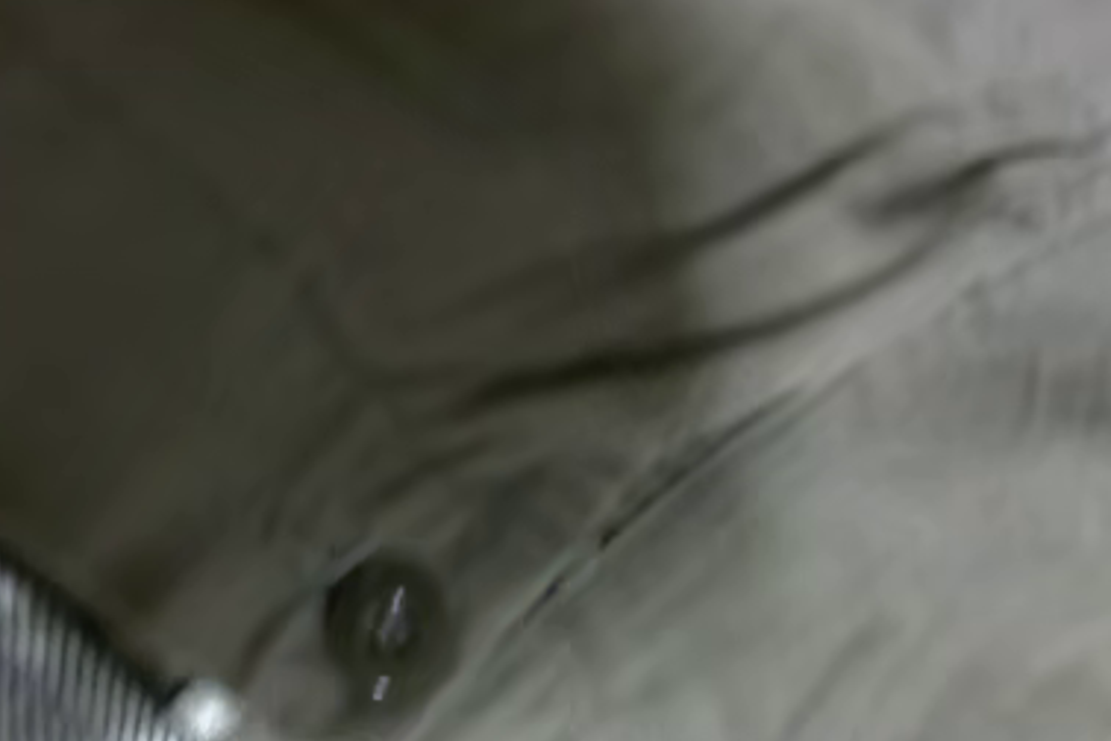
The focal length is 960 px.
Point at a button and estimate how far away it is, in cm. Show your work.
Position in the image: (383, 618)
Edges: (330, 652), (449, 616)
Size in pixels = sqrt((449 - 330)^2 + (652 - 616)^2) = 124 px
True size: about 1.6 cm
Distance = focal length * true size / size in pixels = 960 * 1.6 / 124 = 12.4 cm
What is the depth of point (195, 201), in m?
0.11
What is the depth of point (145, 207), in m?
0.10
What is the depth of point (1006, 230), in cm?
17.7
